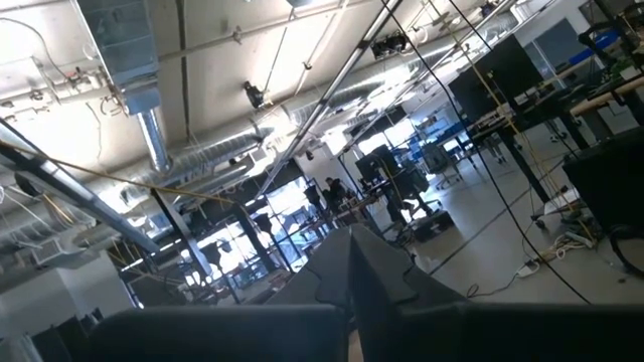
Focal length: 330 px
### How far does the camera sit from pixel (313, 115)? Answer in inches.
202.3 inches or so.

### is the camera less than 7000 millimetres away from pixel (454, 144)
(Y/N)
Y

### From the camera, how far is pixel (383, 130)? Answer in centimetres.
Pixel (383, 130) sits about 526.9 centimetres away.

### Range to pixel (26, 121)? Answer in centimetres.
I'd say 255.2 centimetres.

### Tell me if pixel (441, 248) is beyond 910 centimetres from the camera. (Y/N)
N

